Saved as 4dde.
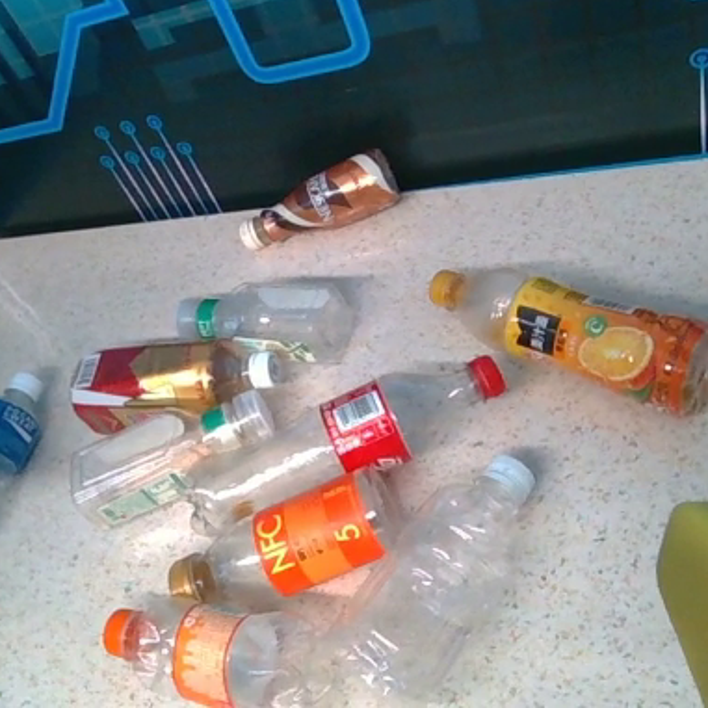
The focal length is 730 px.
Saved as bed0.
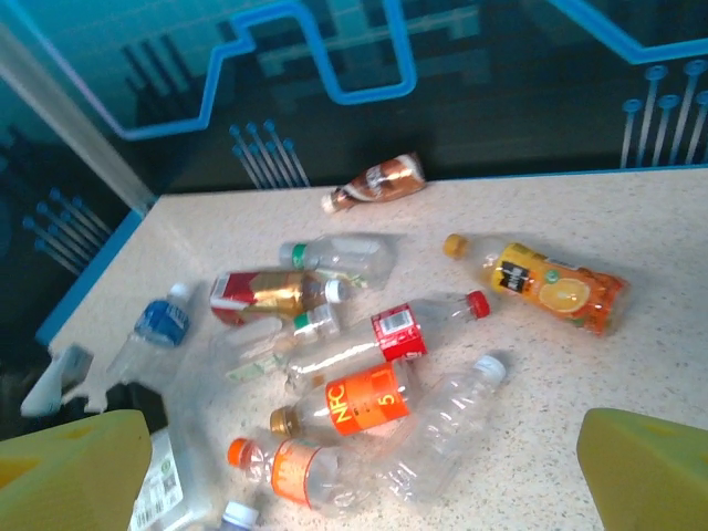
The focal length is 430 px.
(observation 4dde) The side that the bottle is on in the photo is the right.
